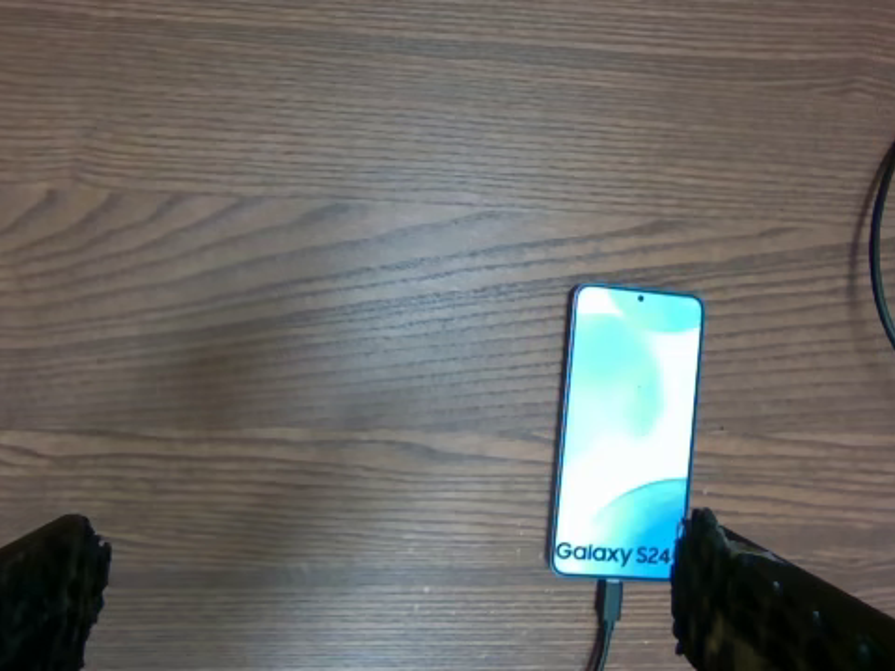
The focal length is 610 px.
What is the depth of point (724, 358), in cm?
34.5
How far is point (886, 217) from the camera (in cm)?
35.8
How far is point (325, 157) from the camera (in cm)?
32.1
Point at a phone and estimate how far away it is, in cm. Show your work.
Position in the image: (629, 397)
Edge pixels: (614, 579), (639, 289)
Size in pixels = sqrt((639 - 614)**2 + (579 - 289)**2) = 291 px
True size ~ 15.9 cm
Distance from the camera = focal length * true size / size in pixels = 610 * 15.9 / 291 = 33.3 cm
